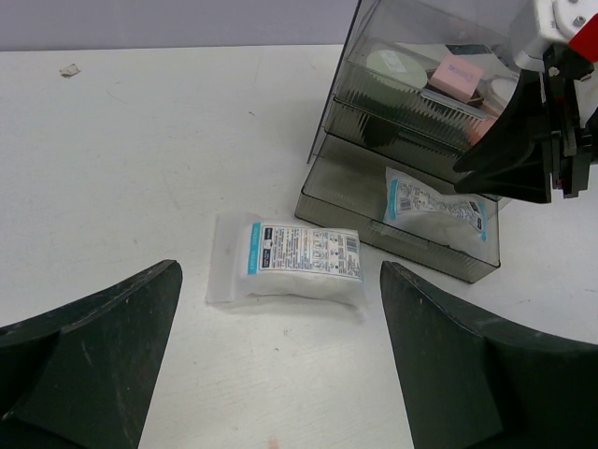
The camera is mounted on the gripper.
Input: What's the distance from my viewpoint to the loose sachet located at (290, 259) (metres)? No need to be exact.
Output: 0.38 metres.
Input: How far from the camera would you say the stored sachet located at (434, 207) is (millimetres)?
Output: 445 millimetres.
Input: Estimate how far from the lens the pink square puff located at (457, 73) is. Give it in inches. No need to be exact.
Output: 17 inches.
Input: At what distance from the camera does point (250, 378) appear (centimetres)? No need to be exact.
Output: 35 centimetres.
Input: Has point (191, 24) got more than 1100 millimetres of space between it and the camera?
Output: Nope.
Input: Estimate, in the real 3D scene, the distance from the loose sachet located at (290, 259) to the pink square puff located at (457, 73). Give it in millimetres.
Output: 307 millimetres.
